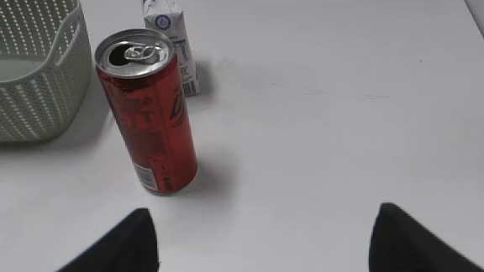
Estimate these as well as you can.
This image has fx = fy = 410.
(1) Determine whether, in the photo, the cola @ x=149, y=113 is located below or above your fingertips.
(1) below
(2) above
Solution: 2
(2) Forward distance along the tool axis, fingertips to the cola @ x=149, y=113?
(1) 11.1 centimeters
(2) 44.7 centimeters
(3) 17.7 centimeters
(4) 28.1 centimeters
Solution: 3
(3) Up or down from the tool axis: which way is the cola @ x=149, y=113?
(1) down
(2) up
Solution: 1
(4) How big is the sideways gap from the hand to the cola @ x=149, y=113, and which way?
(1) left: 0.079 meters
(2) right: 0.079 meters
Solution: 1
